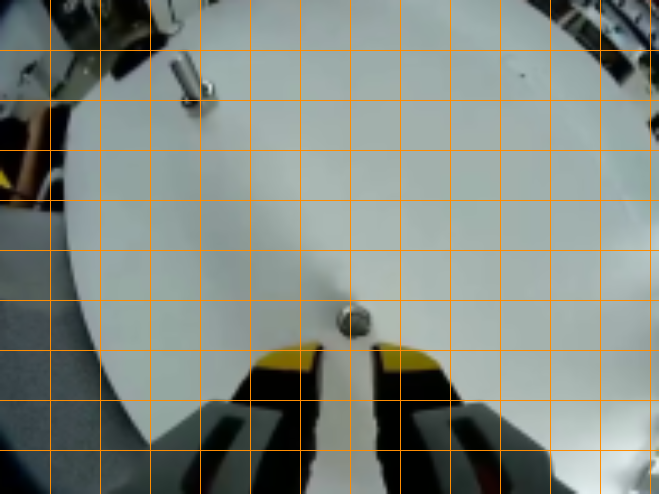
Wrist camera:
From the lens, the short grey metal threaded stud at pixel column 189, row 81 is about 0.177 m away.
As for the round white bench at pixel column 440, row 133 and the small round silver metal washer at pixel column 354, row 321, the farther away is the round white bench.
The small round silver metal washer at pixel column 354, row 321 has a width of 0.021 m.
